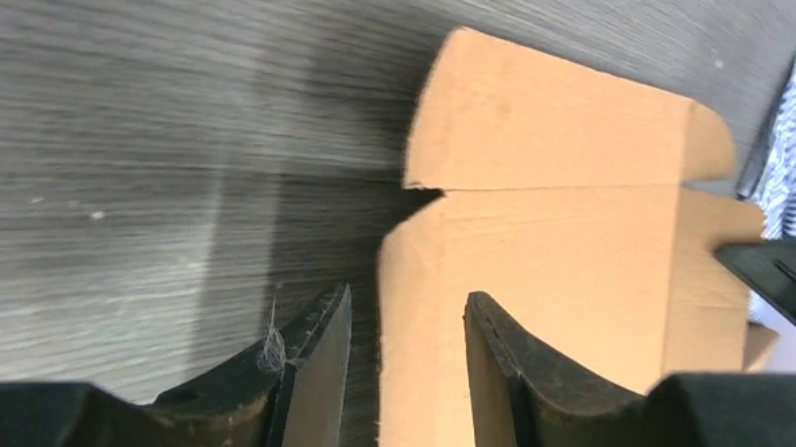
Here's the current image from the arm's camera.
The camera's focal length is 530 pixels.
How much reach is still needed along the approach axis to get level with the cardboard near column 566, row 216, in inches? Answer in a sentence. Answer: Ignoring sideways offset, the cardboard near column 566, row 216 is ahead of the fingertips along the gripper's pointing direction by 4.0 in.
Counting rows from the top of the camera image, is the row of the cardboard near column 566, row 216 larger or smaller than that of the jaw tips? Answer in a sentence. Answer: The row number is smaller for the cardboard near column 566, row 216.
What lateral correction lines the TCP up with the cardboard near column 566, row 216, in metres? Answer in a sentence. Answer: The left/right gap between the gripper fingers and the cardboard near column 566, row 216 measures 0.084 m to the right.
